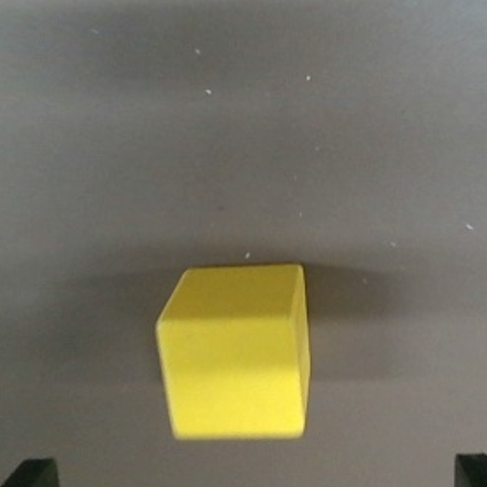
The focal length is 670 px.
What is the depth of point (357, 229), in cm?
27.7
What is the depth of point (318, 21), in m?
0.251
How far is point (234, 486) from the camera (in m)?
0.324
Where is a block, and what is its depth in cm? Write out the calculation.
Position in the image: (236, 352)
Endpoints: (229, 268), (237, 439)
Apparent size = √((237 − 229)² + (439 − 268)²) = 171 px
True size ≈ 6.8 cm
Depth = focal length × true size / apparent size = 670 × 6.8 / 171 = 26.6 cm
